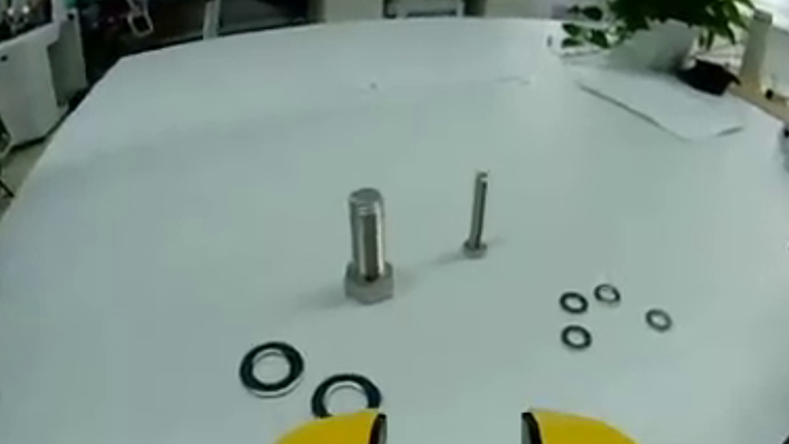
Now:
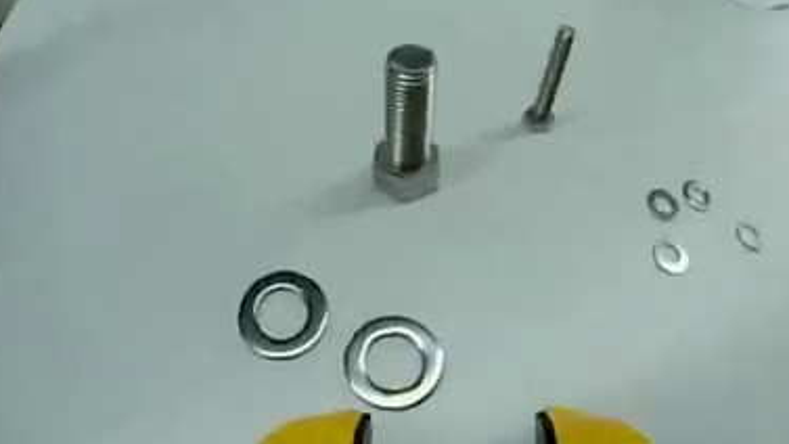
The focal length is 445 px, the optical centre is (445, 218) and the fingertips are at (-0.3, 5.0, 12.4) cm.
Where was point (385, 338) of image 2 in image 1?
[344, 388]
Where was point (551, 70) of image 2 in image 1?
[476, 207]
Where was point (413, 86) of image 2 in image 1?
[366, 216]
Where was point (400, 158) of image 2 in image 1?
[363, 271]
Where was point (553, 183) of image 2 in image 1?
[482, 291]
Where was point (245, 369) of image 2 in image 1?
[241, 404]
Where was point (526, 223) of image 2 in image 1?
[458, 318]
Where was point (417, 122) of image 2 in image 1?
[371, 243]
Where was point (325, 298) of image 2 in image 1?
[303, 362]
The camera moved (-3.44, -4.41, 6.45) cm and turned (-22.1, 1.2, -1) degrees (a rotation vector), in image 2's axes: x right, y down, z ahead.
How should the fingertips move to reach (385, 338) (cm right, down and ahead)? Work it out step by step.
Match in image 1: (344, 388)
Lens distortion: too large to triangulate
Depth by eye ≈ 16.1 cm
Right of the camera ≈ -2.2 cm
Down from the camera ≈ 4.5 cm
From the fingertips = (right, down, depth) - fingertips = (-2.2, 4.5, 16.1) - (-0.3, 5.0, 12.4) = (-1.9, -0.5, 3.7) cm
Between the fingers? no
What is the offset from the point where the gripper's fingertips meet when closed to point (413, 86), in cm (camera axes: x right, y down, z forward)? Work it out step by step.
Match in image 1: (366, 216)
Lens distortion: small
Without the rotation = (366, 216) rotated by (22.1, -1.2, 1) degrees = (351, 33)
Parallax in x = 351 - 413 = -62 px
Pixels from centre = 351 - 445 = -94 px
Depth = (focal length · move right - pixels from centre · move ahead) / parallax = (445 · (-3.44) - (-94) · 6.45) / (-62) = (-1530.8 - (-606.3)) / (-62) = -924.5 / (-62) = 14.9 cm
Right of the camera ≈ -1.1 cm
Down from the camera ≈ -4.6 cm
From the fingertips = (right, down, depth) - fingertips = (-1.1, -4.6, 14.9) - (-0.3, 5.0, 12.4) = (-0.8, -9.6, 2.5) cm
Between the fingers? no
